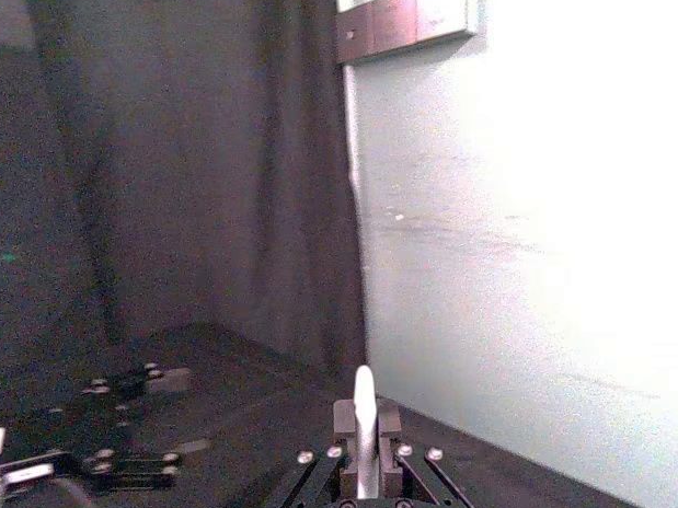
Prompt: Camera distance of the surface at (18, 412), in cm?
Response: Close to 57.8 cm.

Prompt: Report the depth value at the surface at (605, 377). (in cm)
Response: The camera is 64.1 cm from the surface at (605, 377).

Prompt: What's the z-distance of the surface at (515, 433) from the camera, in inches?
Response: I'd say 30.0 in.

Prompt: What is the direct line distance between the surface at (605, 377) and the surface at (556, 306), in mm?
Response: I get 122 mm.

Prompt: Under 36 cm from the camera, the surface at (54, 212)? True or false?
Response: False

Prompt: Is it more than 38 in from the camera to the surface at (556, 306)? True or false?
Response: False

